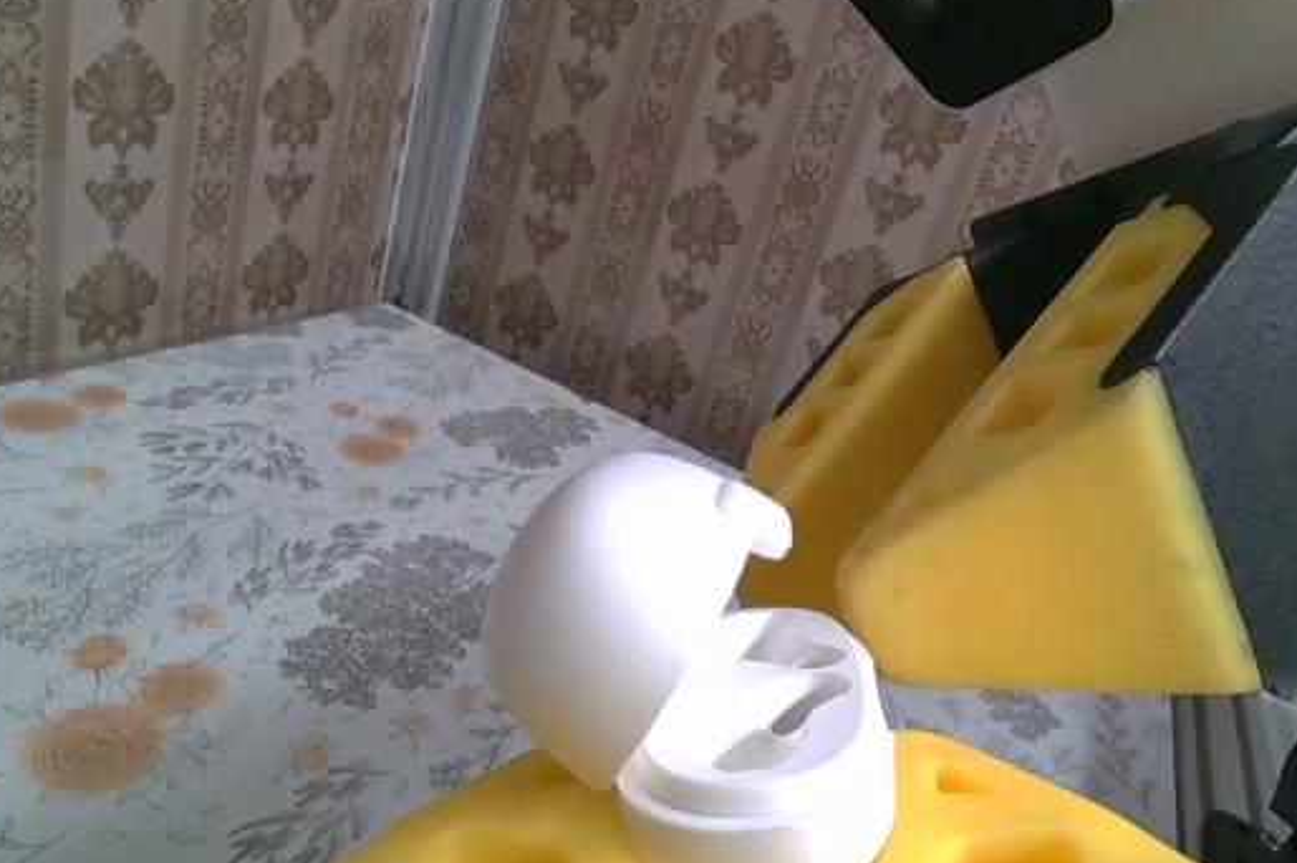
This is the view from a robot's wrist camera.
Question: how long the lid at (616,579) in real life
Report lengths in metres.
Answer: 0.025 metres

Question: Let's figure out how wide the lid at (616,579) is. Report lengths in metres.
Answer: 0.016 metres

